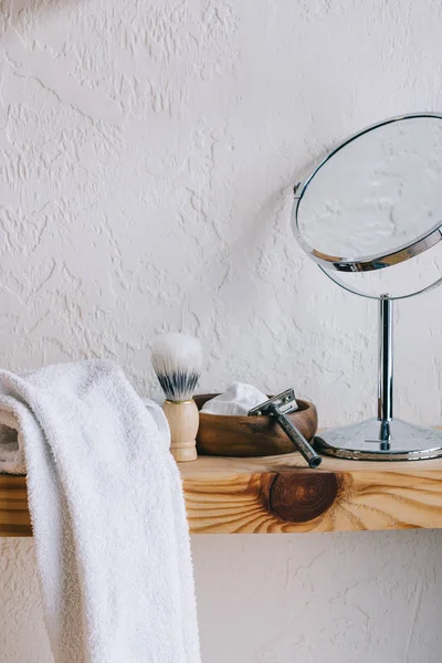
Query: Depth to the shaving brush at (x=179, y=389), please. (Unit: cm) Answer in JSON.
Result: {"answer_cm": 110.5}
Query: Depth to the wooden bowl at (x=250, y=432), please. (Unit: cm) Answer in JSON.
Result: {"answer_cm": 112.4}
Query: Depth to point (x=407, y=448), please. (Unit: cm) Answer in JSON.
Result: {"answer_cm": 113.3}
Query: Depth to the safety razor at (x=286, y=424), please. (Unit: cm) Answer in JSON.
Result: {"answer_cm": 110.9}
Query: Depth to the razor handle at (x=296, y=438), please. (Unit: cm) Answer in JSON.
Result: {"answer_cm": 110.1}
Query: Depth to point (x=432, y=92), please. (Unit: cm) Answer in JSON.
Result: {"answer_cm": 124.6}
